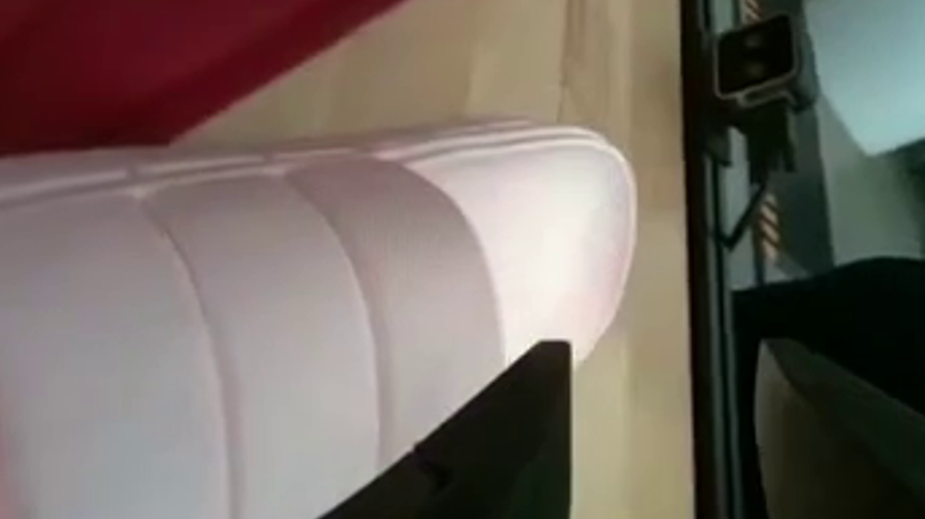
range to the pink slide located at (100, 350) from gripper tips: 63 mm
